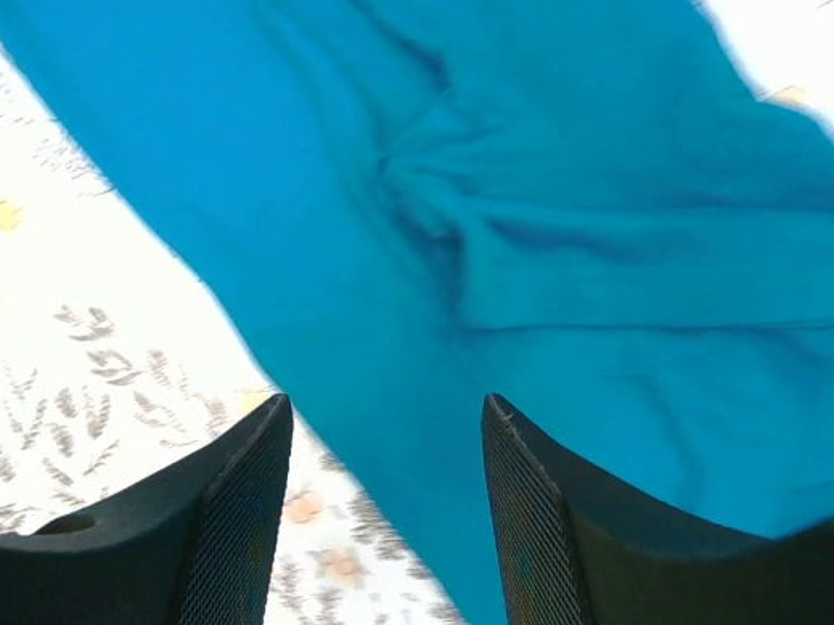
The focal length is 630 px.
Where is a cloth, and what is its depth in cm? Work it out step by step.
Position in the image: (384, 167)
Opposite edges: (254, 353), (689, 0)
Size in the image = sqrt((689 - 254)^2 + (353 - 0)^2) = 560 px
Physical size ≈ 21.5 cm
Distance from the camera = focal length * physical size / size in the image = 630 * 21.5 / 560 = 24.2 cm
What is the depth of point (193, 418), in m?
0.264
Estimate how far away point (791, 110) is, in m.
0.229
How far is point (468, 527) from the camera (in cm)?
24.7
